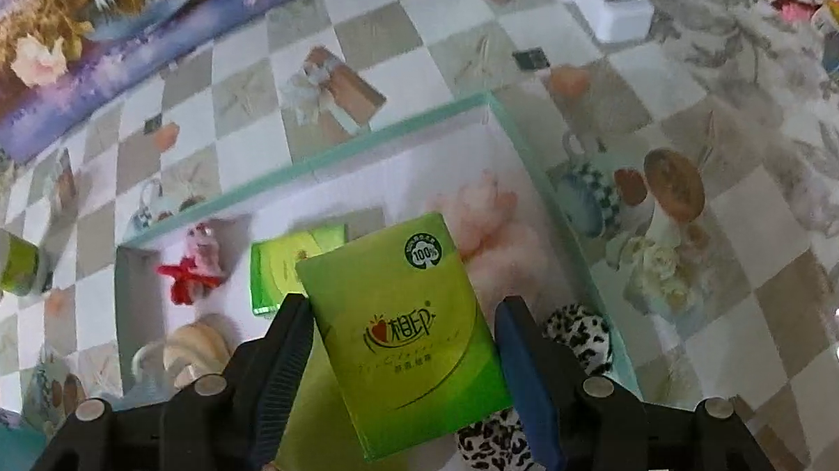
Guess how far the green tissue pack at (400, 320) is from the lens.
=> ~4.5 in.
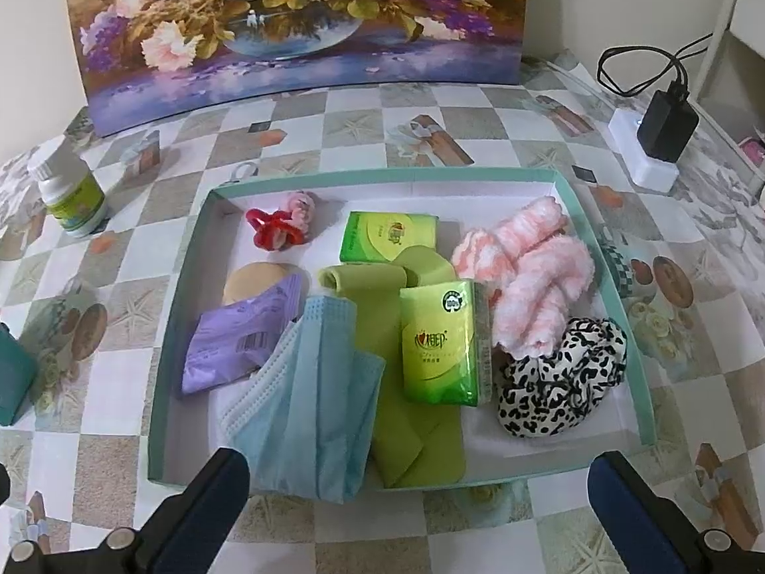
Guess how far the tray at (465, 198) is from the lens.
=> ~12.9 in.
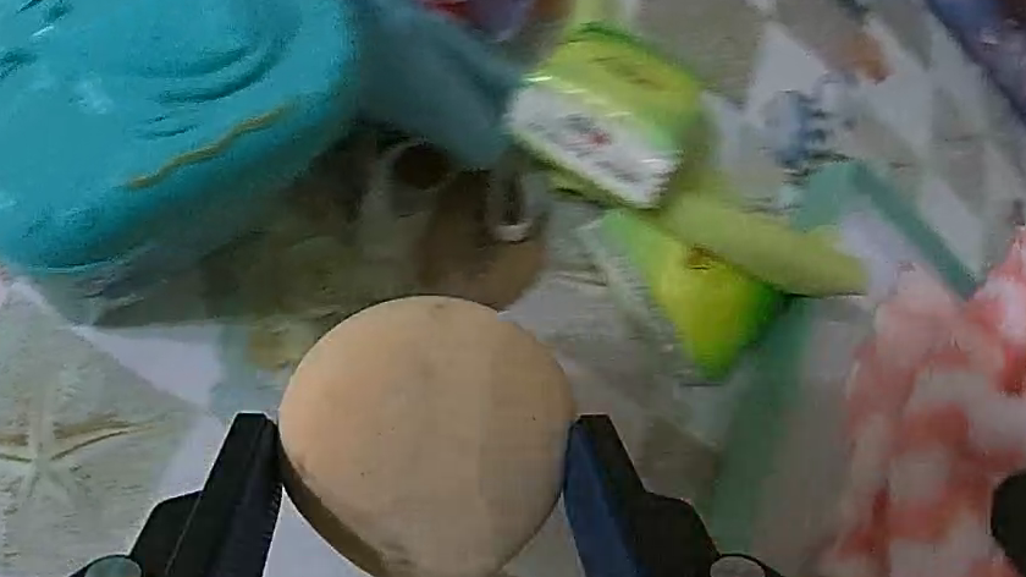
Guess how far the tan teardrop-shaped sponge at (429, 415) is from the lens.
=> ~4.5 in.
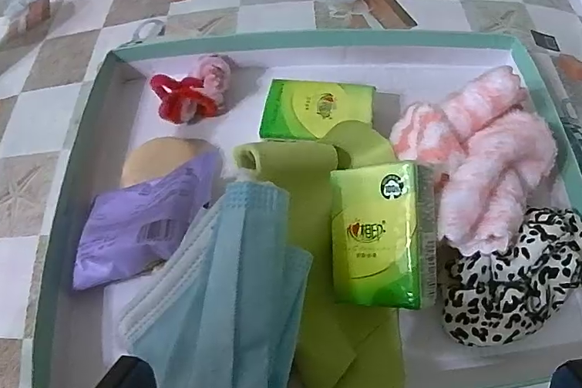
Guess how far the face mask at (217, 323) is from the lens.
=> ~6.4 in.
